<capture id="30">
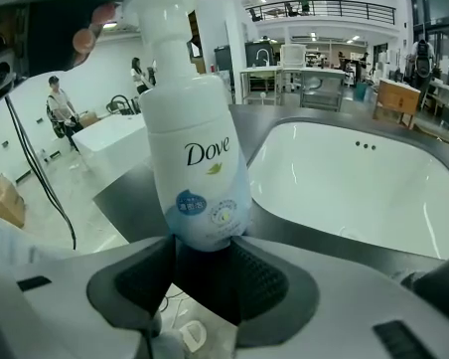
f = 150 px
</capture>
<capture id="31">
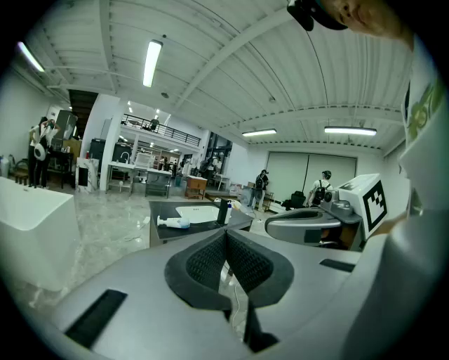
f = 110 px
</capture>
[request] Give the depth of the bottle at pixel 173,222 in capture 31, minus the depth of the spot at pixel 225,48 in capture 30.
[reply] -2.09m
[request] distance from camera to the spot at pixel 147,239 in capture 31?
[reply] 1.25m
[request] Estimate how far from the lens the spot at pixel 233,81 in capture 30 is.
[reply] 3.00m
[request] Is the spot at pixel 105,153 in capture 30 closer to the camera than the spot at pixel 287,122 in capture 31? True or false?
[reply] True
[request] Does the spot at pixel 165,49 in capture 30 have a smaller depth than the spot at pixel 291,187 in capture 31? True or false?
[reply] True
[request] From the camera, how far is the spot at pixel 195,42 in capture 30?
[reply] 3.44m
